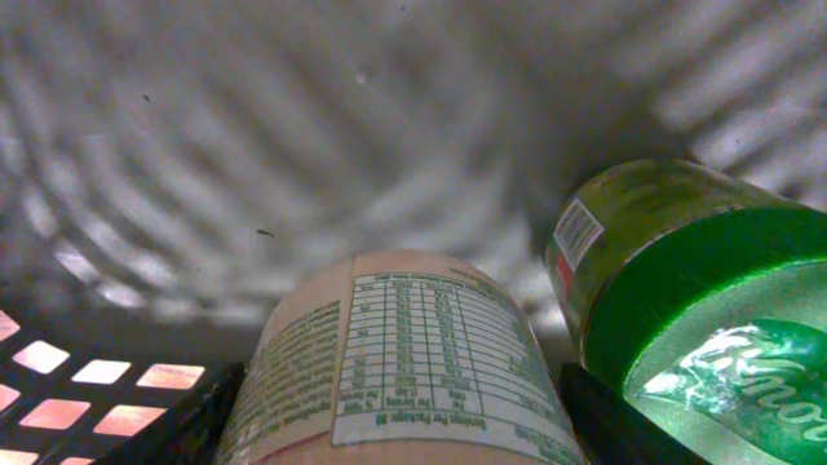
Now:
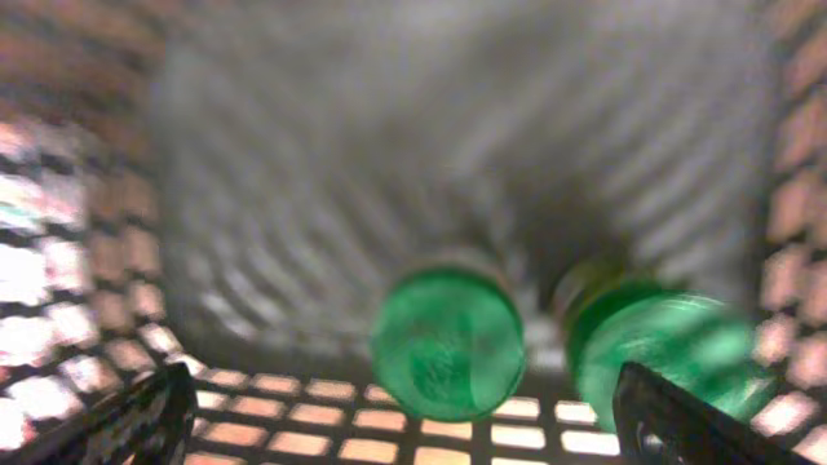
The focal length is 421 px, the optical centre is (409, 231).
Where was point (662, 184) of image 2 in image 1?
[765, 28]
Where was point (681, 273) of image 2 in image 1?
[774, 181]
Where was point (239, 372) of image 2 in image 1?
[119, 359]
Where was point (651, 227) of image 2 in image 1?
[736, 109]
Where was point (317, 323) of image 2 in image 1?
[224, 283]
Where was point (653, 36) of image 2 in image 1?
out of view
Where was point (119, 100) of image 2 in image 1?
out of view
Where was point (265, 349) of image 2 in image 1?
[159, 321]
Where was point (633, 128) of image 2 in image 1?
out of view
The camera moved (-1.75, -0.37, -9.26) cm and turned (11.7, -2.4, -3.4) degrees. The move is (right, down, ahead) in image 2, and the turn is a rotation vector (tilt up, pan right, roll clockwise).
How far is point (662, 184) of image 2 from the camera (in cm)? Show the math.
Match in image 1: (765, 28)
Lens distortion: small
Corrected for the turn = (765, 28) rotated by (-11.7, 2.4, 3.4) degrees = (779, 141)
Disparity in x = 779 − 662 = 117 px
Pixels from centre = 779 − 409 = 370 px
Depth = (focal length × move right − pixels from centre × move ahead) / disparity = (421 × (-1.75) − 370 × (-9.26)) / 117 = (-736.75 − (-3426.2)) / 117 = 2689.45 / 117 = 23.0 cm
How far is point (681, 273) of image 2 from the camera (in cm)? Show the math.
Match in image 1: (774, 181)
Lens distortion: small
Corrected for the turn = (774, 181) rotated by (-11.7, 2.4, 3.4) degrees = (807, 290)
Disparity in x = 807 − 681 = 126 px
Pixels from centre = 807 − 409 = 398 px
Depth = (focal length × move right − pixels from centre × move ahead) / disparity = (421 × (-1.75) − 398 × (-9.26)) / 126 = (-736.75 − (-3685.48)) / 126 = 2948.73 / 126 = 23.4 cm
